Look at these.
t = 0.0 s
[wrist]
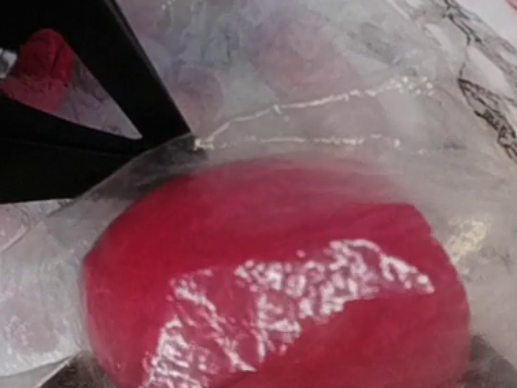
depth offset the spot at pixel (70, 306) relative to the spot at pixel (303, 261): 2 inches.
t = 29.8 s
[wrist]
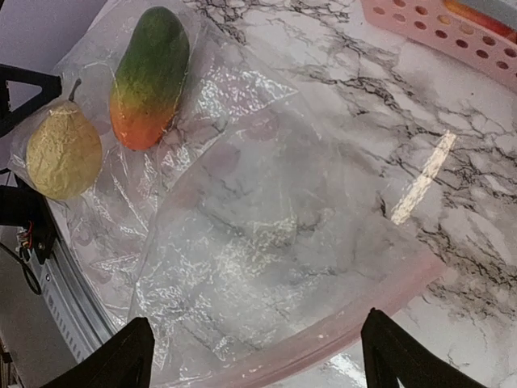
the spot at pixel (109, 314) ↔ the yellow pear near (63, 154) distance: 7 inches.
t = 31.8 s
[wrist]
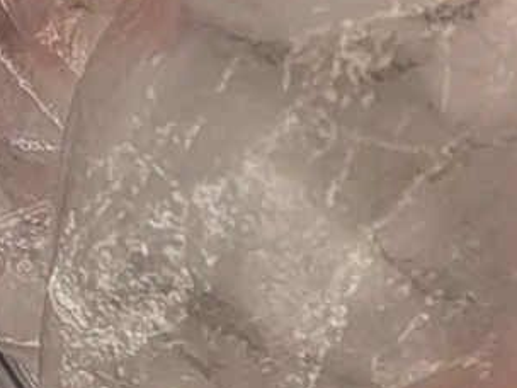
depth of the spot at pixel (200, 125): 7 inches.
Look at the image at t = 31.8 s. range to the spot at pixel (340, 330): 6 inches.
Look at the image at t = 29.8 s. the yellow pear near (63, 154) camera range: 8 inches.
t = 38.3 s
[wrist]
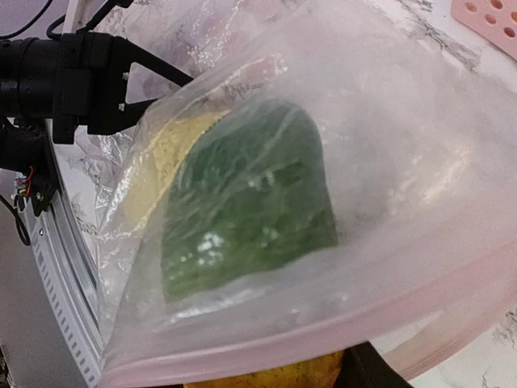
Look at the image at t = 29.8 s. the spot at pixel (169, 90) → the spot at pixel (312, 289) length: 7 inches.
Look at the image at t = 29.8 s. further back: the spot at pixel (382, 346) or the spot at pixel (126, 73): The spot at pixel (126, 73).
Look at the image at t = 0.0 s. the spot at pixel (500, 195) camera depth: 5 inches.
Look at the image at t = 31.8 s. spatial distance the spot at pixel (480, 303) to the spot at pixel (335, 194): 2 inches.
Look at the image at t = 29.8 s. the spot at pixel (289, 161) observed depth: 7 inches.
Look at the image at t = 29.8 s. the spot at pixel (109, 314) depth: 10 inches.
